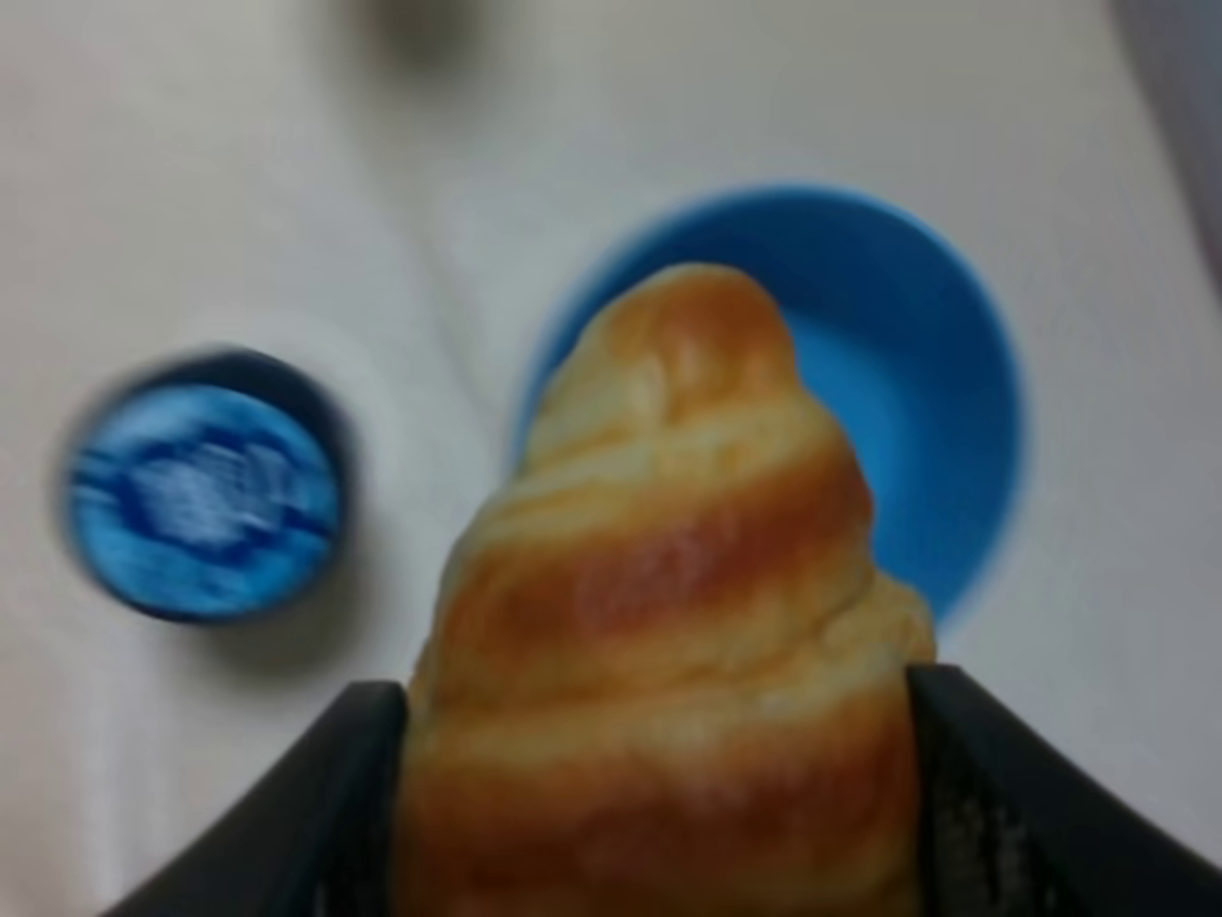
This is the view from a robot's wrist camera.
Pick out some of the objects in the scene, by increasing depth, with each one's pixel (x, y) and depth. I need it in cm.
- blue can: [210, 488]; 20.1 cm
- blue bowl: [890, 327]; 29.2 cm

